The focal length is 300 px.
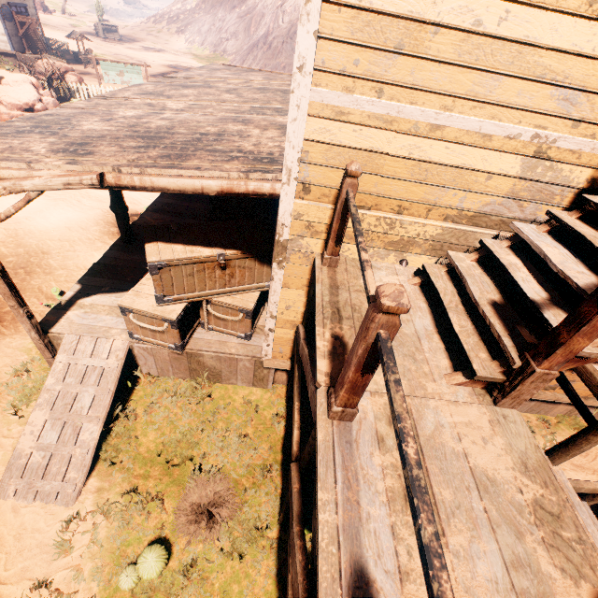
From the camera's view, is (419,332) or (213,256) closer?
(419,332)

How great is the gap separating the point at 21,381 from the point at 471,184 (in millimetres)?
7640

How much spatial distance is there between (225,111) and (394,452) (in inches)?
244

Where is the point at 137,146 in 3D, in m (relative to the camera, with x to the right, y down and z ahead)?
(-2.08, -1.97, 3.85)

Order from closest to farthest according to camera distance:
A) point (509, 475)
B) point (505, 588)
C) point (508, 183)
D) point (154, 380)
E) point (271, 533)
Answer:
point (505, 588) → point (509, 475) → point (508, 183) → point (271, 533) → point (154, 380)

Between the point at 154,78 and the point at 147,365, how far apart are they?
34.1 metres

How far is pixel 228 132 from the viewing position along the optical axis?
452 centimetres

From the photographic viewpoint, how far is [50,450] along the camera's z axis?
443 centimetres

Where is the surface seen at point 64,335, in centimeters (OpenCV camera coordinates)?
(-401, 63, 512)

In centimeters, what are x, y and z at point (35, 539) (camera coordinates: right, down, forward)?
(-345, 315, 391)

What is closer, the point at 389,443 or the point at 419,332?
the point at 389,443

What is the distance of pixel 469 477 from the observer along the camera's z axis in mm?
2006

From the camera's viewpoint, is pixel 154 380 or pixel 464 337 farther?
pixel 154 380

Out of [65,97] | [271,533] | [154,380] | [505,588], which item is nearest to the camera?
[505,588]

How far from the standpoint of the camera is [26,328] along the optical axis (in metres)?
4.82

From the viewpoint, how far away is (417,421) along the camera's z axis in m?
2.25

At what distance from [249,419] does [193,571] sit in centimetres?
215

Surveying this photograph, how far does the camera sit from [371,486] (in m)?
1.88

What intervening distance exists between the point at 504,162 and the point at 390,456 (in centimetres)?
306

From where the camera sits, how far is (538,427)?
248 inches

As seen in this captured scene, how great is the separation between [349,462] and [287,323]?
293 centimetres

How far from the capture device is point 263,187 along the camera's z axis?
331 cm

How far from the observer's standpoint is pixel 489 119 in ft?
9.25
